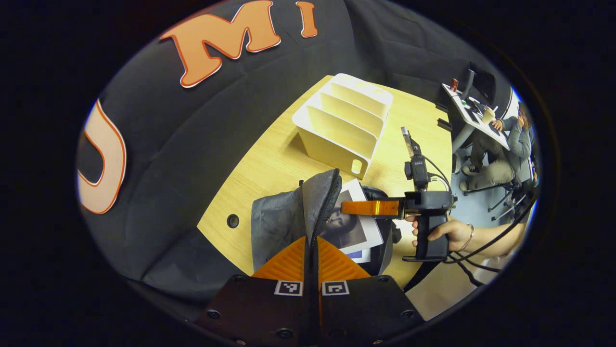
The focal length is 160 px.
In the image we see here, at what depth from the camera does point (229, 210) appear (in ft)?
1.691

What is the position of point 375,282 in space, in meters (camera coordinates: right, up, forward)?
(0.039, -0.068, 0.062)

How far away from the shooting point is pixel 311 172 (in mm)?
523

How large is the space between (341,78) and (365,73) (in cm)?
66.4

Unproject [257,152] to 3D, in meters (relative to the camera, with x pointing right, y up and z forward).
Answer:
(-0.201, 0.119, 0.594)

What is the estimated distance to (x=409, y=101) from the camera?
572mm

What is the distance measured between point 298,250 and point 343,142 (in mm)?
431

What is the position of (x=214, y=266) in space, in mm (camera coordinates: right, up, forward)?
(-418, -456, 496)

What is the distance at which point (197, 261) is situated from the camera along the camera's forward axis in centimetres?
49.0

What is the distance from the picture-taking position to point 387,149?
19.92 inches

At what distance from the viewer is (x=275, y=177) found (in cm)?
53.8

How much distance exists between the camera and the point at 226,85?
1.039ft

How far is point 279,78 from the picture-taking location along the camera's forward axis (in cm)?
47.1

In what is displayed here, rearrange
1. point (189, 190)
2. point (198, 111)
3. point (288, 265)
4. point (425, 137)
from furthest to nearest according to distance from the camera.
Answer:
1. point (425, 137)
2. point (189, 190)
3. point (198, 111)
4. point (288, 265)

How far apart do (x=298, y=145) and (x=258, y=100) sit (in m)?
0.250

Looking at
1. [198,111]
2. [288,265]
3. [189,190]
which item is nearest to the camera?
[288,265]

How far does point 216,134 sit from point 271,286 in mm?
484

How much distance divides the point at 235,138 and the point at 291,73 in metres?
0.382

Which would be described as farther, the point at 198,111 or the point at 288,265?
the point at 198,111

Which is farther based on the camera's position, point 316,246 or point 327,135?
point 327,135

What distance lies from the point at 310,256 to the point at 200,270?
767mm

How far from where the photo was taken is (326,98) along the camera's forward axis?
43.9 centimetres

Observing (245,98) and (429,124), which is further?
(429,124)
